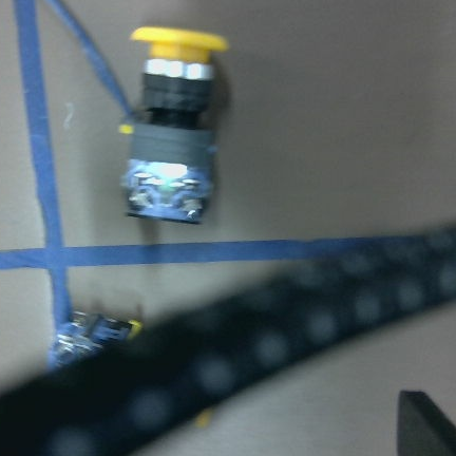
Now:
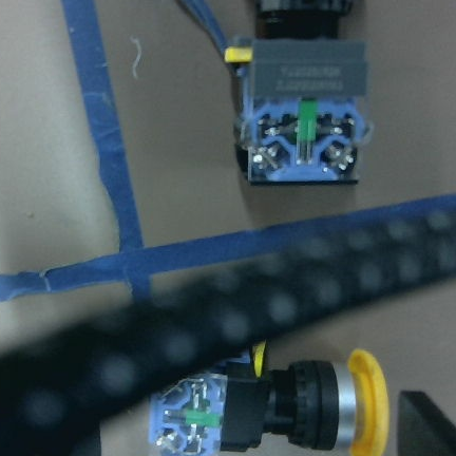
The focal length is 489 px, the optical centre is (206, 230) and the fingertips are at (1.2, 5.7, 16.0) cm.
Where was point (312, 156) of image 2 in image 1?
[170, 202]
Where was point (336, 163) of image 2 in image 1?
[186, 208]
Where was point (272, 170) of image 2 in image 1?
[143, 207]
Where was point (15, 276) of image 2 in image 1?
out of view
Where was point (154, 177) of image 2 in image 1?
[74, 199]
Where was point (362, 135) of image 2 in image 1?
[206, 192]
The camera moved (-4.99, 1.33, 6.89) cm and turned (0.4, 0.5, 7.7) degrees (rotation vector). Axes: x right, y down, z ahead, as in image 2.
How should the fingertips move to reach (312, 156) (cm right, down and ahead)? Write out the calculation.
Same point in image 1: (170, 202)
Lens distortion: small
Corrected for the turn = (170, 202) rotated by (-0.4, -0.5, -7.7) degrees = (163, 211)
Disparity in x = 163 - 312 = -149 px
Pixels from centre = 163 - 206 = -43 px
Depth = (focal length · move right - pixels from centre · move ahead) / disparity = (489 · (-4.99) - (-43) · 6.89) / (-149) = (-2440.11 - (-296.27)) / (-149) = -2143.84 / (-149) = 14.4 cm
Right of the camera = (x - centre x) · depth / focal length = (312 - 206) · 14.4 / 489 = 3.1 cm
Down from the camera = (y - centre y) · depth / focal length = (156 - 230) · 14.4 / 489 = -2.2 cm
Offset = (right, down, depth) - fingertips = (3.1, -2.2, 14.4) - (1.2, 5.7, 16.0) = (1.9, -7.9, -1.6) cm
Is that point where the fingertips would close? no
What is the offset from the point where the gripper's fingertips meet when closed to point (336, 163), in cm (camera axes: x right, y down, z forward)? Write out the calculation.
Same point in image 1: (186, 208)
Lens distortion: small
Corrected for the turn = (186, 208) rotated by (-0.4, -0.5, -7.7) degrees = (179, 215)
Disparity in x = 179 - 336 = -157 px
Pixels from centre = 179 - 206 = -27 px
Depth = (focal length · move right - pixels from centre · move ahead) / disparity = (489 · (-4.99) - (-27) · 6.89) / (-157) = (-2440.11 - (-186.03)) / (-157) = -2254.08 / (-157) = 14.4 cm
Right of the camera = (x - centre x) · depth / focal length = (336 - 206) · 14.4 / 489 = 3.8 cm
Down from the camera = (y - centre y) · depth / focal length = (163 - 230) · 14.4 / 489 = -2.0 cm
Offset = (right, down, depth) - fingertips = (3.8, -2.0, 14.4) - (1.2, 5.7, 16.0) = (2.6, -7.7, -1.6) cm
Is that point where the fingertips would close? no
